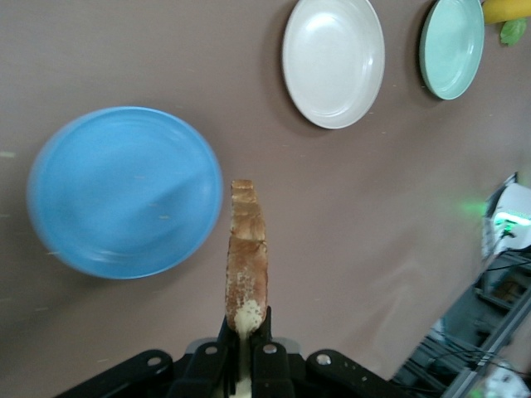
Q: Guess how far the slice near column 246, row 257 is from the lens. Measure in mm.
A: 138mm
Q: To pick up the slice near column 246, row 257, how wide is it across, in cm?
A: 1.7cm
